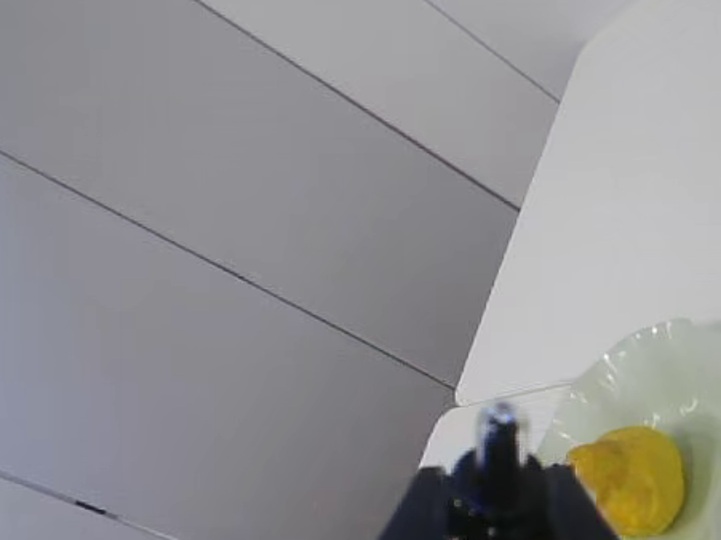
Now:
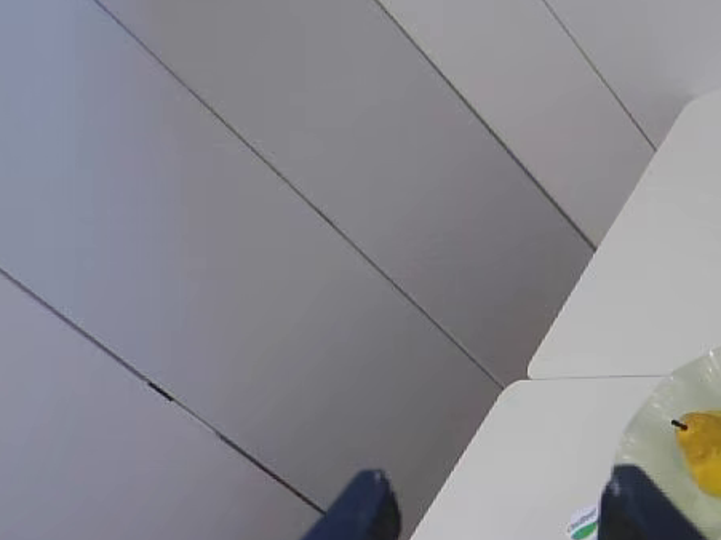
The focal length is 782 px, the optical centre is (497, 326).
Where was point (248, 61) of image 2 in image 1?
[99, 130]
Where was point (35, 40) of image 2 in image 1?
out of view
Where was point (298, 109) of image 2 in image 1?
[169, 166]
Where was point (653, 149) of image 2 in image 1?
[556, 104]
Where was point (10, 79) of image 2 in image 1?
out of view
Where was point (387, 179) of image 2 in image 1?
[290, 213]
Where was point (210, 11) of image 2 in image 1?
[42, 89]
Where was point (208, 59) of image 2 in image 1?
[54, 140]
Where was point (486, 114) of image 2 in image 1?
[383, 113]
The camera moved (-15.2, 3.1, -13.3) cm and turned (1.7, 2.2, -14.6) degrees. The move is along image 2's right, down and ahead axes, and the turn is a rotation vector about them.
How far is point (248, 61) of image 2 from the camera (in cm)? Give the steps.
Same point in image 1: (99, 130)
Lens distortion: small
Corrected for the turn = (99, 130) rotated by (-1.7, -2.2, 14.6) degrees = (125, 52)
Parallax in x = 125 - 248 = -123 px
Pixels from centre = 125 - 497 = -372 px
Depth = (focal length * move right - pixels from centre * move ahead) / parallax = (782 * (-15.2) - (-372) * (-13.3)) / (-123) = (-11886.4 - 4947.6) / (-123) = -16834 / (-123) = 136.9 cm
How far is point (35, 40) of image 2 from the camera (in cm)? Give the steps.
Same point in image 1: out of view, so can't triangulate
Estimated depth ≈ 118.7 cm
